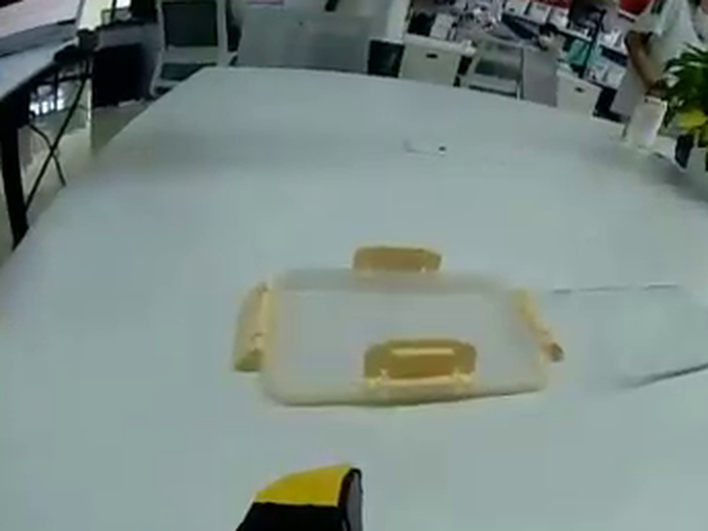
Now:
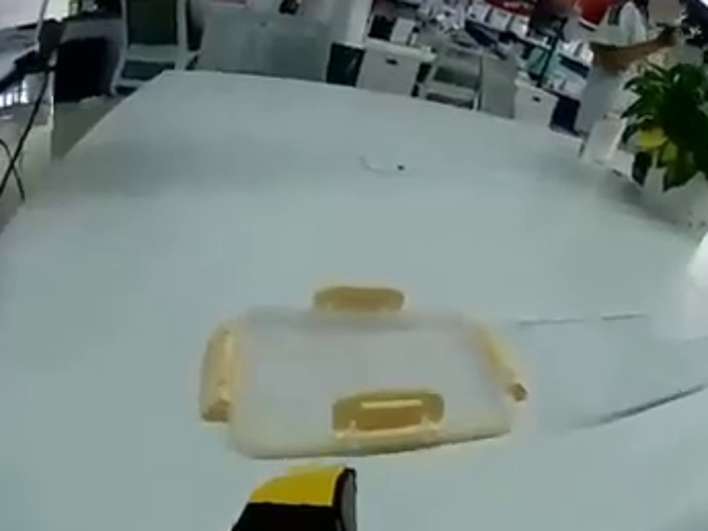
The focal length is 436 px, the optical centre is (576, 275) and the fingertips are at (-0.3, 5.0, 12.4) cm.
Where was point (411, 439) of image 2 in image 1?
[442, 390]
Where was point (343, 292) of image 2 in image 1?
[380, 251]
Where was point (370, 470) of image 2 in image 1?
[395, 427]
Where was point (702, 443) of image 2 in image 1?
out of view
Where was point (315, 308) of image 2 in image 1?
[352, 267]
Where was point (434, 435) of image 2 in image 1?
[465, 387]
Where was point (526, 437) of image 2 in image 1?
[561, 394]
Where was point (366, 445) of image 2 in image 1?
[395, 395]
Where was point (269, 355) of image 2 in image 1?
[305, 311]
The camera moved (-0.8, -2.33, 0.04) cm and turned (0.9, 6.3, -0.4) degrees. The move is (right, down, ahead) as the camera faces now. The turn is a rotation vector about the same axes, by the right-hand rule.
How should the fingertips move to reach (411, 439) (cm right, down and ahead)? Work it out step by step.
Same point in image 1: (442, 390)
Lens distortion: too large to triangulate
Depth by eye ~ 20.9 cm
Right of the camera ~ -8.8 cm
Down from the camera ~ 8.8 cm
From the fingertips = (right, down, depth) - fingertips = (-8.8, 8.8, 20.9) - (-0.3, 5.0, 12.4) = (-8.5, 3.8, 8.5) cm
Between the fingers? no
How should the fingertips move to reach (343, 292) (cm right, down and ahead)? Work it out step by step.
Same point in image 1: (380, 251)
Lens distortion: too large to triangulate
Depth by eye ~ 24.9 cm
Right of the camera ~ -14.8 cm
Down from the camera ~ 1.1 cm
From the fingertips = (right, down, depth) - fingertips = (-14.8, 1.1, 24.9) - (-0.3, 5.0, 12.4) = (-14.5, -3.9, 12.5) cm
Between the fingers? no
